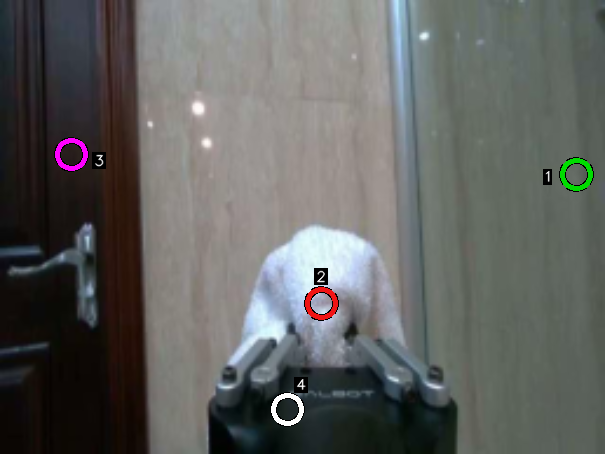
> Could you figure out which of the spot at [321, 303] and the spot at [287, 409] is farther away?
Depth comparison of the spot at [321, 303] and the spot at [287, 409]: the farther is the spot at [321, 303].
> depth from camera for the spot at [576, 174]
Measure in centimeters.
The z-distance from the camera to the spot at [576, 174] is 79.2 centimetres.
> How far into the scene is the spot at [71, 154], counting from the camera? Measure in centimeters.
Seen from the camera, the spot at [71, 154] lies at a depth of 58.9 centimetres.
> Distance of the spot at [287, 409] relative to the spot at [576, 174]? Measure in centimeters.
The 3D distance between the spot at [576, 174] and the spot at [287, 409] comes to 99.1 centimetres.
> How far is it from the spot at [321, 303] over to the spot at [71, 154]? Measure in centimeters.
Taking depth into account, the spot at [321, 303] and the spot at [71, 154] are 64.0 centimetres apart.
